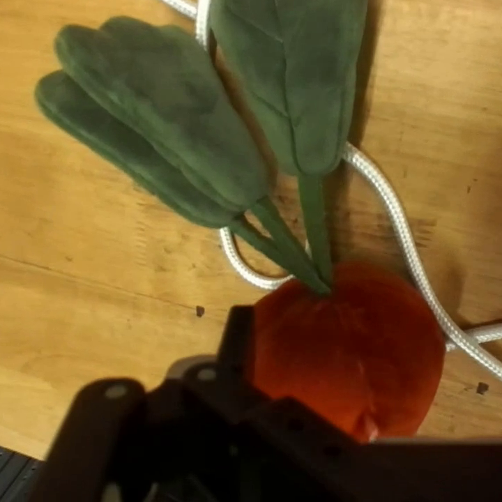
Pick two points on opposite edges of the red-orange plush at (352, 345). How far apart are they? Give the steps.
Physical size ≈ 6.9 cm
Endpoints: (260, 299), (436, 387)
Apparent size = √((436 - 260)² + (387 - 299)²) = 197 px
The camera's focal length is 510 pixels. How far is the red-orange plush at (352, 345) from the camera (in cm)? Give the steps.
Depth = focal length × physical size / apparent size = 510 × 6.9 / 197 = 17.9 cm
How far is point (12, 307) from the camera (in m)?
0.30
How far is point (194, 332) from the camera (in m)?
0.27
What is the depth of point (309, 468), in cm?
8.0
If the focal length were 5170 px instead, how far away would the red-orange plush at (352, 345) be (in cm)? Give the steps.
Depth = focal length × physical size / apparent size = 5170 × 6.9 / 197 = 181.1 cm
